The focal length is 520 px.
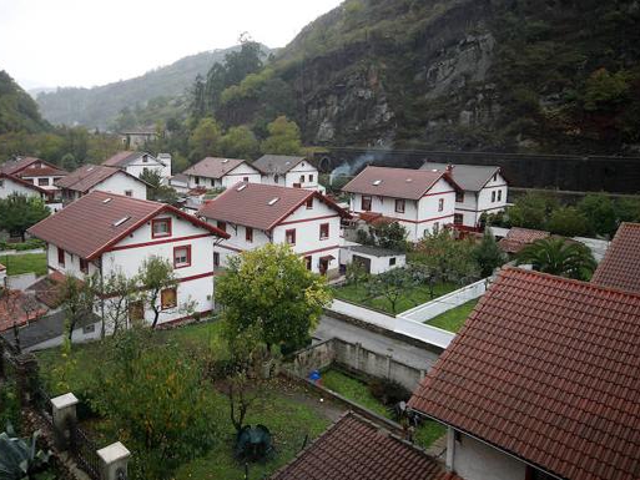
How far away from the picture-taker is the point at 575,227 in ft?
129

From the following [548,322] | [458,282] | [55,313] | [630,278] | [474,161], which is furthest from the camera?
[474,161]

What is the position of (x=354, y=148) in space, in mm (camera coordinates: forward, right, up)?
(79226, 5244, 13830)

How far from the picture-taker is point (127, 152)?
71.3 m

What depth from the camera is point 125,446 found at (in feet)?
32.3

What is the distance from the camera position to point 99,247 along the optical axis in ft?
68.7

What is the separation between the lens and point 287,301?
18.4 meters

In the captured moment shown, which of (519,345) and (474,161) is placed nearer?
(519,345)

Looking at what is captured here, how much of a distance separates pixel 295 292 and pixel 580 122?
57917 mm

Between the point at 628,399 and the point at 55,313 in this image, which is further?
the point at 55,313

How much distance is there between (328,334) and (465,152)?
50393 millimetres

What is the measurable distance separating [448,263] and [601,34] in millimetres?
56268

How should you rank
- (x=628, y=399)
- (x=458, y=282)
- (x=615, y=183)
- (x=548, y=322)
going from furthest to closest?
(x=615, y=183)
(x=458, y=282)
(x=548, y=322)
(x=628, y=399)

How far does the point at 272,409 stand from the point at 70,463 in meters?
7.58

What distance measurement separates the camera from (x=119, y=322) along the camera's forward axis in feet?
63.4

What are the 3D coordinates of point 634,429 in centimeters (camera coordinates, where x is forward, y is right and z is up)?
(804, 471, -285)

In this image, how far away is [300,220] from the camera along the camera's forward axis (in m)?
30.4

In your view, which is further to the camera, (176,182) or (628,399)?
(176,182)

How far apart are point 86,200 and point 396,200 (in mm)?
22856

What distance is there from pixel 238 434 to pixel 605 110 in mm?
63379

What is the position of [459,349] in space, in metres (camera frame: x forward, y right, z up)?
(10.34, 2.73, -2.16)

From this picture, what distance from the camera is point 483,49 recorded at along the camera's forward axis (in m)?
78.3

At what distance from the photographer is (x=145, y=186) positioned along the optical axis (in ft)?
165
